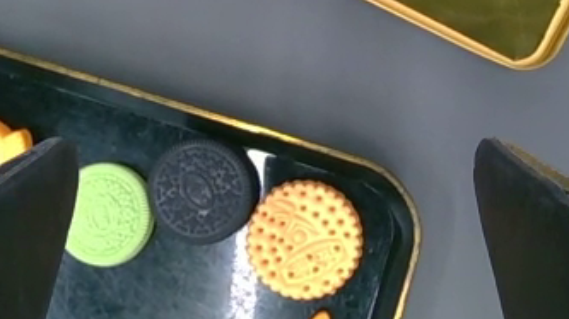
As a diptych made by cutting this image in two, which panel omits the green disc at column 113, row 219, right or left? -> Right
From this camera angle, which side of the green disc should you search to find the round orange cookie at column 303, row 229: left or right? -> Right
